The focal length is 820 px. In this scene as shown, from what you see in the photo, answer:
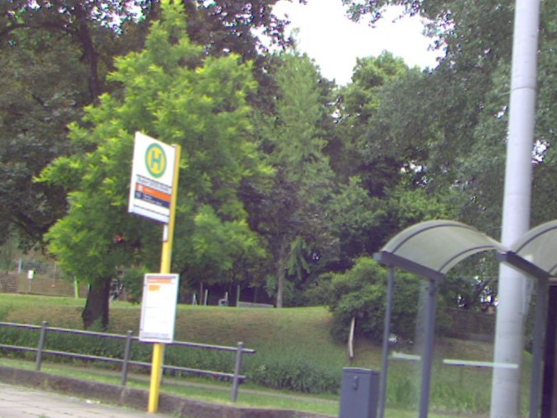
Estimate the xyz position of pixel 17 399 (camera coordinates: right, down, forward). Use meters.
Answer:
(-3.38, 2.38, 10.54)

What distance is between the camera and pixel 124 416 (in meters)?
10.1

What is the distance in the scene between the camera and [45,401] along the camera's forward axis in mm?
10652

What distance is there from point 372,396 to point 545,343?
2.29 m

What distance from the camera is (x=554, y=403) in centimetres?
959

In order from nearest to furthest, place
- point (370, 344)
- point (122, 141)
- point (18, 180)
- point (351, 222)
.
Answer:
1. point (122, 141)
2. point (18, 180)
3. point (370, 344)
4. point (351, 222)

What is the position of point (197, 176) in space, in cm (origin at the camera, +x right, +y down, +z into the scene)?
(-146, -53, 1519)

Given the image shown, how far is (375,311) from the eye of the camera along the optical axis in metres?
31.7

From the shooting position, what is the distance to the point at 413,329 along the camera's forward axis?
31702 millimetres

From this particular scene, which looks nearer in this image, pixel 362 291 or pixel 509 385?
pixel 509 385

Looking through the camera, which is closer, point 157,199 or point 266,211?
point 157,199

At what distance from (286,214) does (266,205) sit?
1567mm

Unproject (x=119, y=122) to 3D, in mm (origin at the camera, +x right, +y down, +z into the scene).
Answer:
(-3254, -1675, 17451)

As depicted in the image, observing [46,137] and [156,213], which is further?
[46,137]

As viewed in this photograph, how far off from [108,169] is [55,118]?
8329mm

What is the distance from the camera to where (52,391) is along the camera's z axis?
11.8m

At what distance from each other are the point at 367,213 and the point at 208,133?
36511 millimetres

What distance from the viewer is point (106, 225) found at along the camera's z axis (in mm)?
15626

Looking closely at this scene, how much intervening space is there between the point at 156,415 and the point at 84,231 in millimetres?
6407

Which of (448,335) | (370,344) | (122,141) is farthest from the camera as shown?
(448,335)

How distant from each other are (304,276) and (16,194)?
33245 mm

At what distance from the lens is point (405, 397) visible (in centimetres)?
2180

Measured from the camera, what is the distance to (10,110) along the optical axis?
81.2 feet
